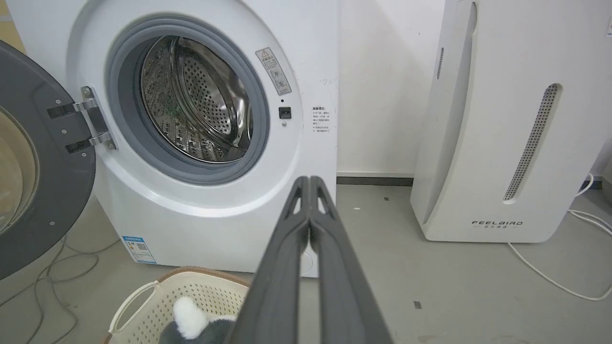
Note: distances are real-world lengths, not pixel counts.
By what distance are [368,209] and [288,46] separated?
719 millimetres

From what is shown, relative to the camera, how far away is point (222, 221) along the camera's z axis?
22.55 inches

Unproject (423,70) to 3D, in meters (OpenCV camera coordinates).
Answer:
(0.411, -0.346, 0.810)

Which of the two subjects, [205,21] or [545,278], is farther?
[545,278]

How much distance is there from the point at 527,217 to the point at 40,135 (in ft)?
3.813

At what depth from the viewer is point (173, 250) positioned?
651mm

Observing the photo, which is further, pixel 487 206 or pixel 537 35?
pixel 487 206

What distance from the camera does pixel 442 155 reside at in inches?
25.10

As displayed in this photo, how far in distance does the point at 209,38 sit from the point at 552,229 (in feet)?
3.325

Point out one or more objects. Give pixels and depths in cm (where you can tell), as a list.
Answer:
- cream basket (144, 296): 48.2 cm
- white cable (563, 288)
- washing machine (206, 224): 58.2 cm
- white FEELAIR appliance (502, 119): 52.0 cm

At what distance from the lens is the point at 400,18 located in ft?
2.451

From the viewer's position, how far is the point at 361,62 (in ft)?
2.707

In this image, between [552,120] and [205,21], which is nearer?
[205,21]

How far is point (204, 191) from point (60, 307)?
56.3 centimetres

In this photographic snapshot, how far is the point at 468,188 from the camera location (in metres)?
0.626

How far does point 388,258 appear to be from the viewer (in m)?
0.722

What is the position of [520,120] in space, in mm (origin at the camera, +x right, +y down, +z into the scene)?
(487, -112, 514)

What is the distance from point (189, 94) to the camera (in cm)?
84.8
